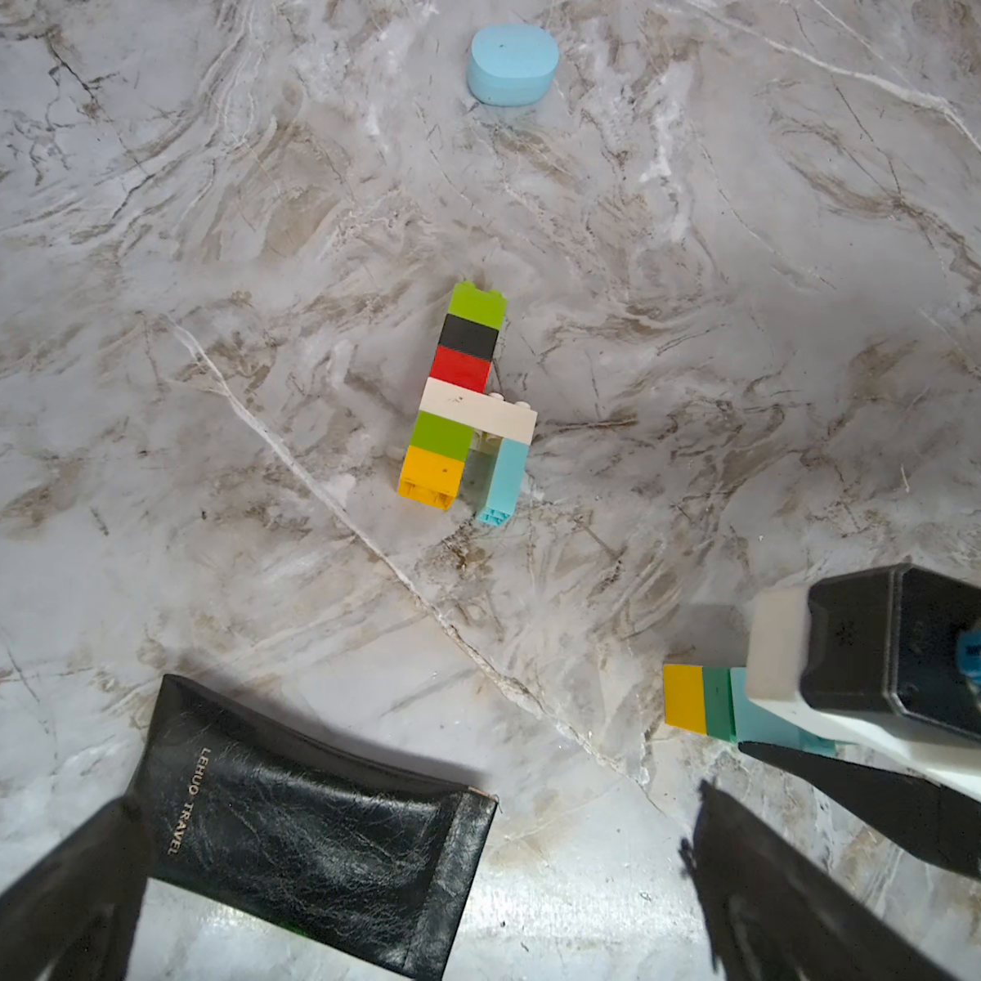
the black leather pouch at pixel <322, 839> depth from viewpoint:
10.5 inches.
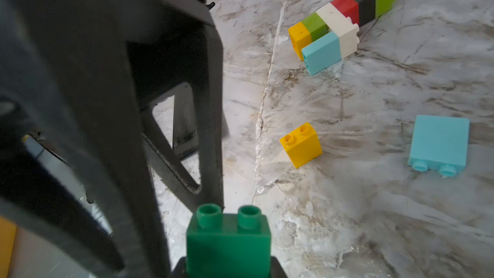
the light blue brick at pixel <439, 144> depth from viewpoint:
6.6 inches.
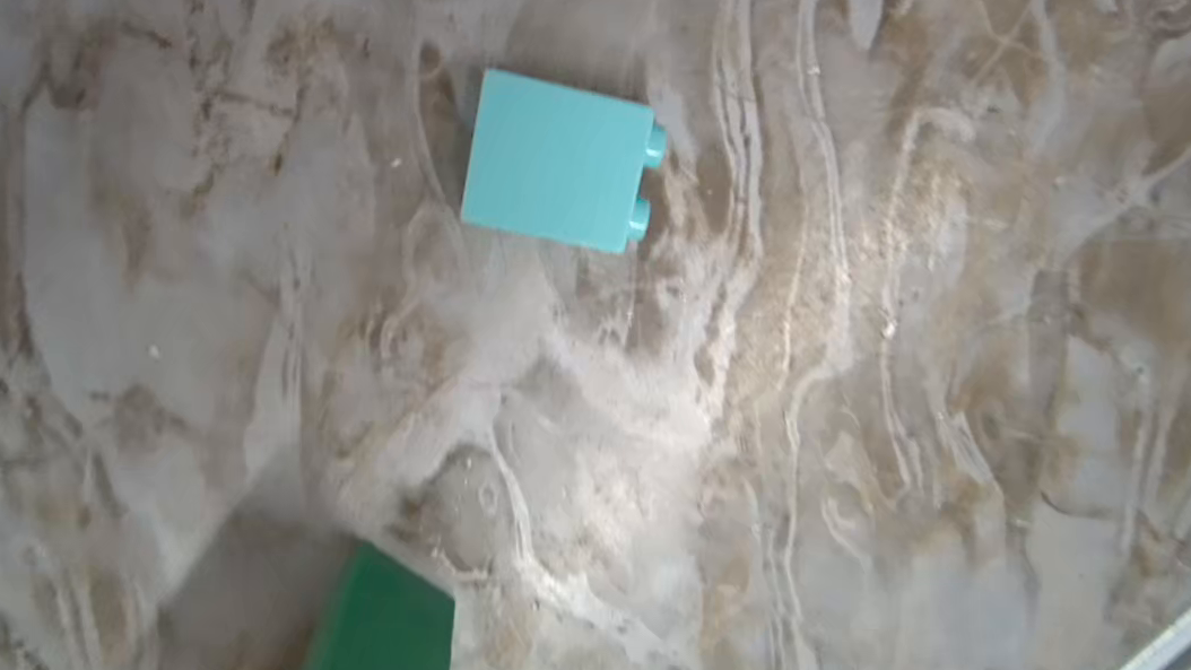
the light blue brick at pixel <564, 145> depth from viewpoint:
6.7 inches.
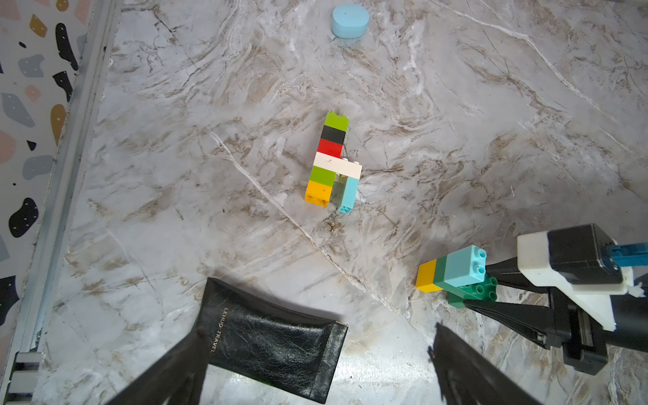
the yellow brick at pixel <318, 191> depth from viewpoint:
11.6 inches.
